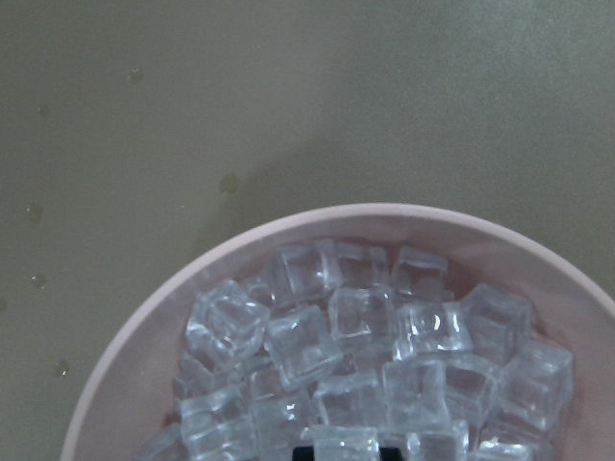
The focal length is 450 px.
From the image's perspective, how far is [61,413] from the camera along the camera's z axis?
0.236 m

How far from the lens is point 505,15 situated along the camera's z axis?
231 mm

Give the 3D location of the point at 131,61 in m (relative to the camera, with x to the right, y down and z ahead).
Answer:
(-0.092, -0.088, 0.232)

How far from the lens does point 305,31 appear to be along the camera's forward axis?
0.232 m

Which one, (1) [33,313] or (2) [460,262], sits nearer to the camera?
(2) [460,262]

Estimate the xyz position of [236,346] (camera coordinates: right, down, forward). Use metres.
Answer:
(-0.028, 0.045, 0.175)

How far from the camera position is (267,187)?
233mm

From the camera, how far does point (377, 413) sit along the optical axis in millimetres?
169

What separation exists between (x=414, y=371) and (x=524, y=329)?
4.6 cm

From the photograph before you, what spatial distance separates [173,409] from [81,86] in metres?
0.169

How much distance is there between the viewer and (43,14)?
233mm

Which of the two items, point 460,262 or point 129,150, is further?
point 129,150

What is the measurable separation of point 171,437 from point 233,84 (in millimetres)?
167

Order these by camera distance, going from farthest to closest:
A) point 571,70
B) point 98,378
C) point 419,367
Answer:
1. point 571,70
2. point 419,367
3. point 98,378

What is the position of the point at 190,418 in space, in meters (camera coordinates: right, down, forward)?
(-0.045, 0.072, 0.171)

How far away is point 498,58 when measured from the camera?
23.2 cm

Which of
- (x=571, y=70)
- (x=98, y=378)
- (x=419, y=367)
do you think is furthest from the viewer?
(x=571, y=70)

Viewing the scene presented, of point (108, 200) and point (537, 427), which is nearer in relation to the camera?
point (537, 427)

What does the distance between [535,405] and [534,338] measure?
0.026m

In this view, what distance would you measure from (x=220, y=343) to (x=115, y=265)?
9.4 centimetres

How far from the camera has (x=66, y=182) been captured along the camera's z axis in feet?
0.767

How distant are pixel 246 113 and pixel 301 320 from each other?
11.6cm

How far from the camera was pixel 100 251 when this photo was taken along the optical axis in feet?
0.769
